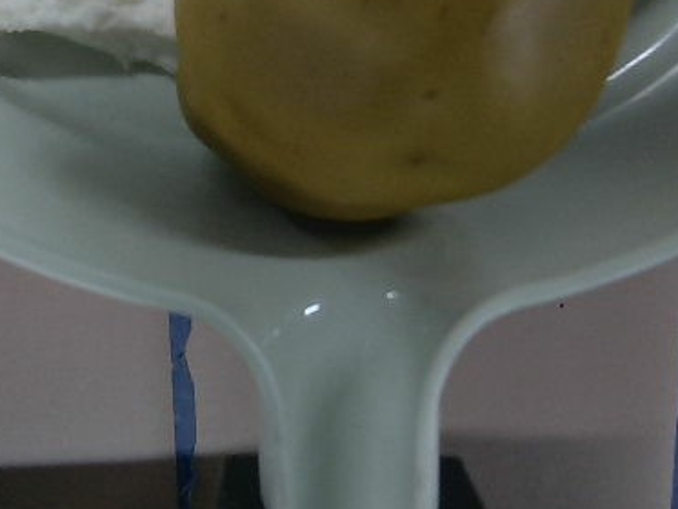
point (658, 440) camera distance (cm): 42
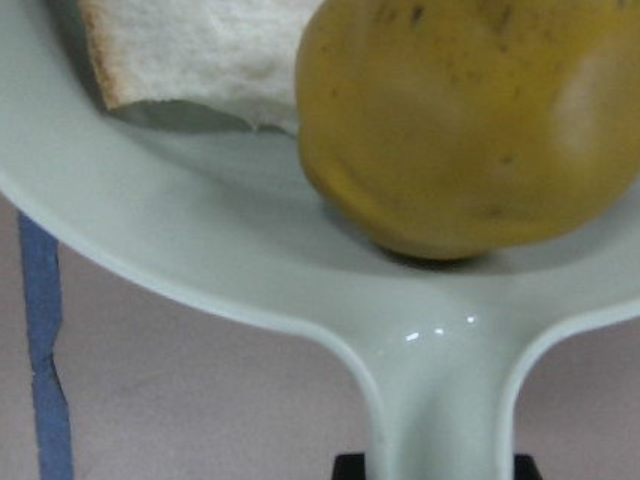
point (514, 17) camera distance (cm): 11
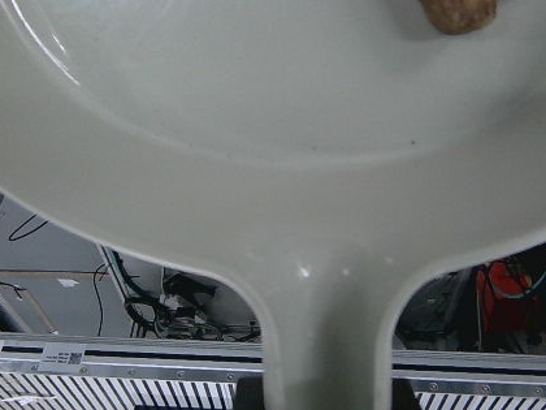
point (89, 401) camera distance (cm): 104
